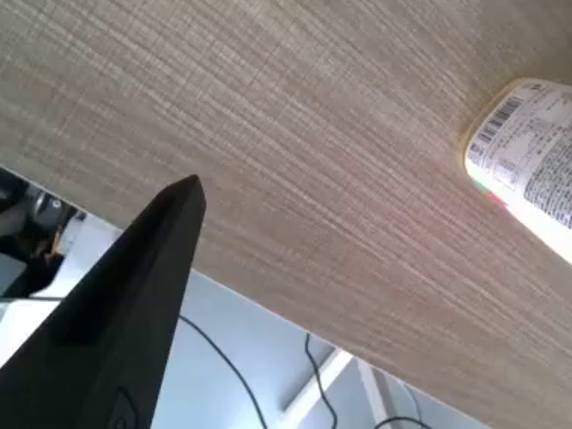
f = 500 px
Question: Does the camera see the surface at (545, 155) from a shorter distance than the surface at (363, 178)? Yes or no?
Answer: Yes.

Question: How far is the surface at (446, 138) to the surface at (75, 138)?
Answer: Around 17.3 centimetres.

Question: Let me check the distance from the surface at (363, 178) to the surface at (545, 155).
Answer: Around 8.9 centimetres.

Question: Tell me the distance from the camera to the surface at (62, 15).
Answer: Around 21.7 centimetres.

